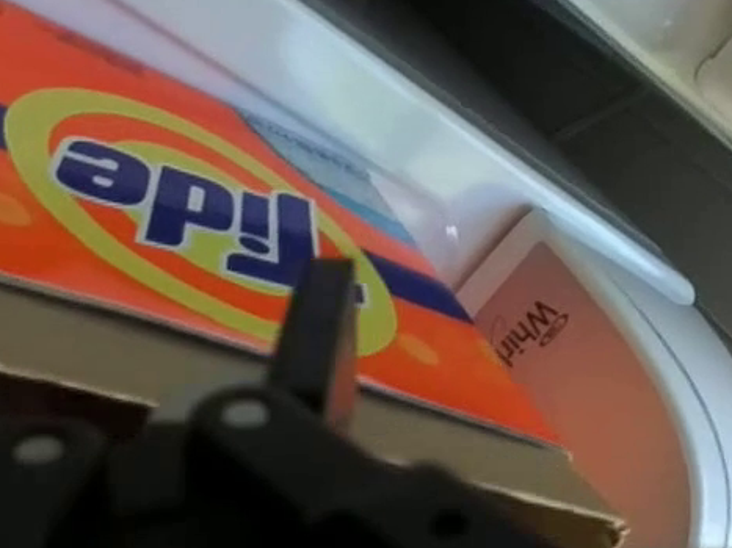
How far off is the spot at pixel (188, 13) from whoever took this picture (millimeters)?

419

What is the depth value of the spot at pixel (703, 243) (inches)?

30.6

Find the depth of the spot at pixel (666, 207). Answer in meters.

0.804

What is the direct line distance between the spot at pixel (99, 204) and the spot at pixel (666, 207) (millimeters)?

576

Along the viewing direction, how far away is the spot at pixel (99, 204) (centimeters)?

30.2

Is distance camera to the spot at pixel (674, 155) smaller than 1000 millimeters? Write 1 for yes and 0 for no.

1

